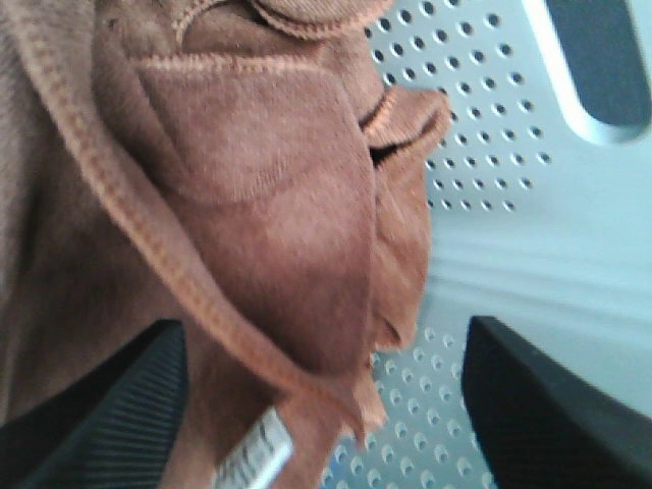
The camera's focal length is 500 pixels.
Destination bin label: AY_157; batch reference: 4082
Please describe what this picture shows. A crumpled brownish fabric item with hemmed edges lies against a pale grey plastic surface with rows of small holes, while two dark gripper fingers are visible near the bottom of the frame.
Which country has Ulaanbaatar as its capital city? Mongolia
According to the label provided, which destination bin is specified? AY_157
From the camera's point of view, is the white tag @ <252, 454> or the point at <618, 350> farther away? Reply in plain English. the point at <618, 350>
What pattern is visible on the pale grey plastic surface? Rows of small round holes
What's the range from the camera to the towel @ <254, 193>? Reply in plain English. Maybe 0.16 metres.
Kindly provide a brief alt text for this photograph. Crumpled brown cloth beside a perforated grey plastic container.
